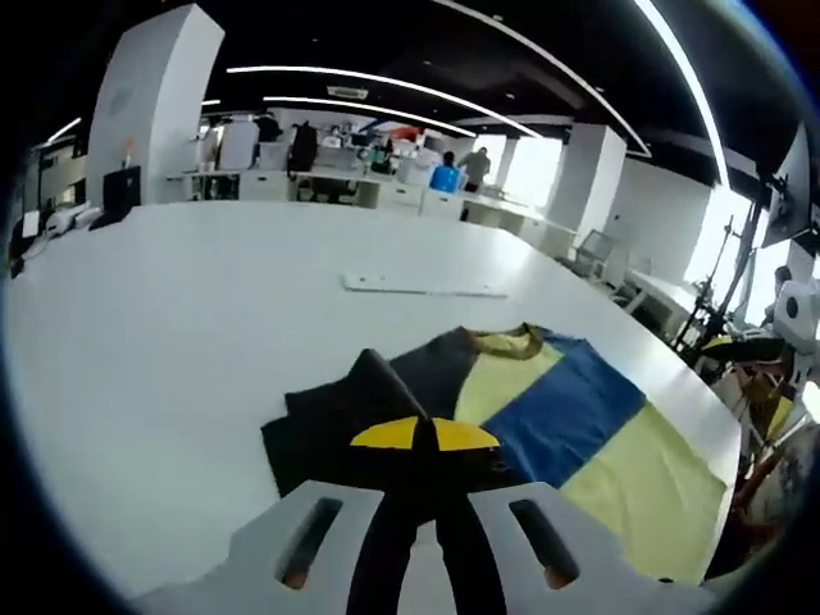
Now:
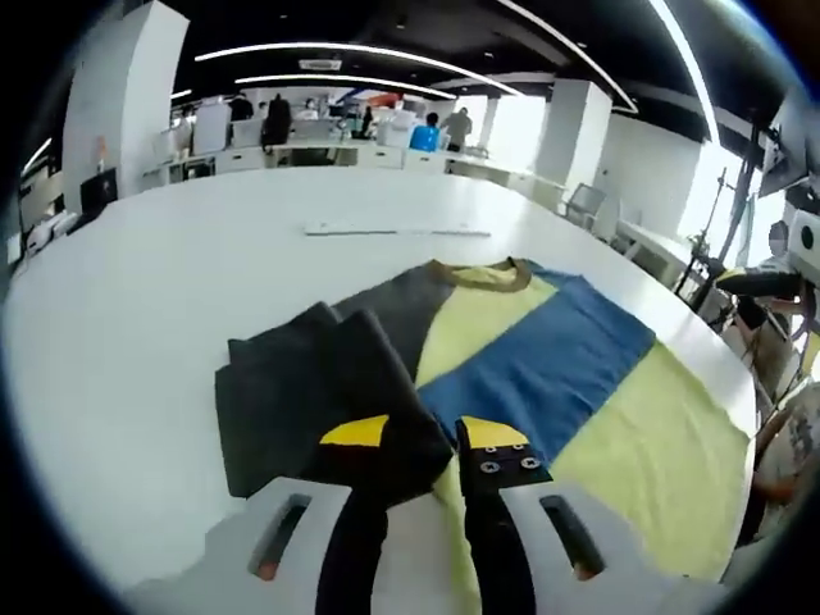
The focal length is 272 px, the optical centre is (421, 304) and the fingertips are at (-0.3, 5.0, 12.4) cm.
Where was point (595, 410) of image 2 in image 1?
[585, 462]
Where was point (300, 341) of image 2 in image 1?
[354, 398]
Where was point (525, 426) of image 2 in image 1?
[529, 472]
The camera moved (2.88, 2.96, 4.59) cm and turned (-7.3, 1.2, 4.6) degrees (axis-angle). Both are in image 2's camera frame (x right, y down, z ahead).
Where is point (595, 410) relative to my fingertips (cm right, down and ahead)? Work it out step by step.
Match in image 1: (585, 462)
Lens distortion: too large to triangulate
Depth by eye ≈ 16.0 cm
Right of the camera ≈ 12.8 cm
Down from the camera ≈ 7.8 cm
From the fingertips = (right, down, depth) − fingertips = (12.8, 7.8, 16.0) − (-0.3, 5.0, 12.4) = (13.1, 2.8, 3.6) cm
Between the fingers? no
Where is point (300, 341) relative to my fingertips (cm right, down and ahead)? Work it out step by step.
Match in image 1: (354, 398)
Lens distortion: too large to triangulate
Depth by eye ≈ 17.0 cm
Right of the camera ≈ -8.2 cm
Down from the camera ≈ 2.5 cm
From the fingertips = (right, down, depth) − fingertips = (-8.2, 2.5, 17.0) − (-0.3, 5.0, 12.4) = (-7.9, -2.5, 4.6) cm
Between the fingers? no
